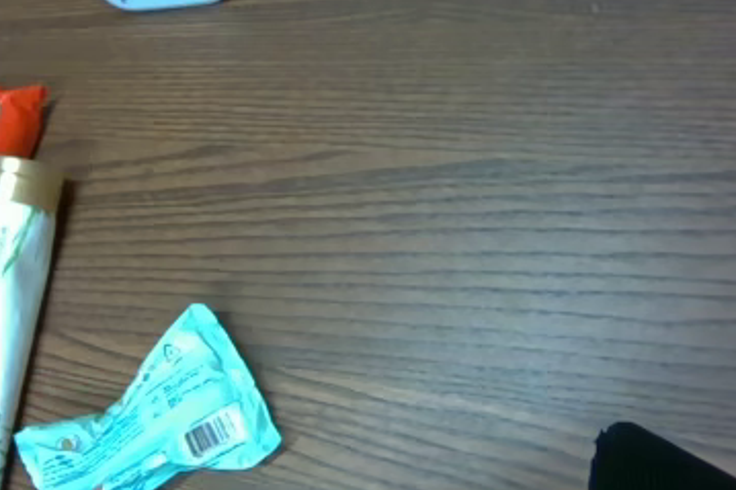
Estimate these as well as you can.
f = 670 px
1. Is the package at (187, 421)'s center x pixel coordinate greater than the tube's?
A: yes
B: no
A
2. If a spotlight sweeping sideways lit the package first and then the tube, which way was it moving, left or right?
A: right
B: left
B
